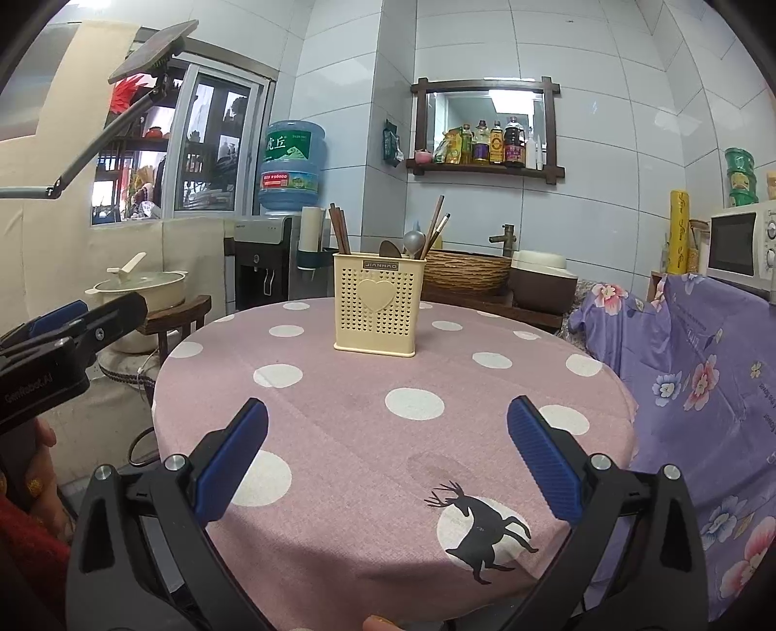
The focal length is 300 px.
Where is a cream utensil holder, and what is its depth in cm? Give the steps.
Location: (376, 292)
Edges: (334, 299), (418, 308)
Size in the image = √((418 - 334)² + (308 - 299)²) = 84 px
Physical size ≈ 13.3 cm
Depth = focal length · physical size / size in the image = 300 · 13.3 / 84 = 47.5 cm
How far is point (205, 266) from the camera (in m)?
1.073
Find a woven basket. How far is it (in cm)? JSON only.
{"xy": [448, 270], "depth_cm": 102.6}
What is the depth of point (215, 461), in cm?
6.7
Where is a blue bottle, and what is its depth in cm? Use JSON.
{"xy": [295, 147], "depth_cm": 100.8}
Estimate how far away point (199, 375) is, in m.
0.347
